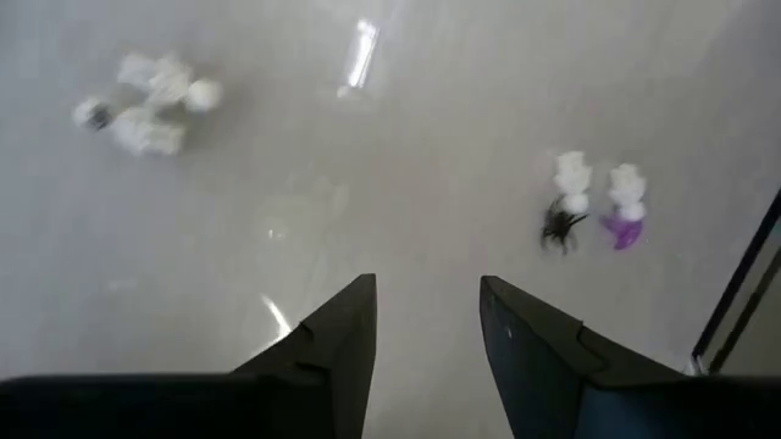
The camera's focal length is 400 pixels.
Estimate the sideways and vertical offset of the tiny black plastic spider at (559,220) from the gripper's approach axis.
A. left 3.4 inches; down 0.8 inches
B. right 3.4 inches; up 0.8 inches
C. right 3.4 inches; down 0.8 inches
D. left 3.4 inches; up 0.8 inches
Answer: C
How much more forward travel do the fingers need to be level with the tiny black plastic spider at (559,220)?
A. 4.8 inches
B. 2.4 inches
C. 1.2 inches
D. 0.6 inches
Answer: A
